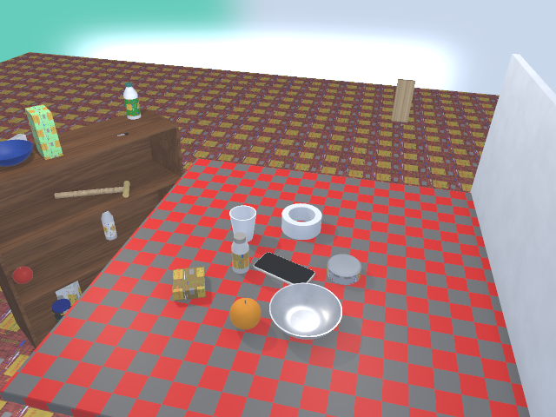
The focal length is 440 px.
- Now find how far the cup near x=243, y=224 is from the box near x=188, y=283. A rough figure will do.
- 223 millimetres
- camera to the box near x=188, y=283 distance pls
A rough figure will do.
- 1040 millimetres
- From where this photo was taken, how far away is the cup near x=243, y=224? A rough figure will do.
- 1175 millimetres
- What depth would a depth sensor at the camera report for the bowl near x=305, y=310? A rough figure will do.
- 1008 millimetres
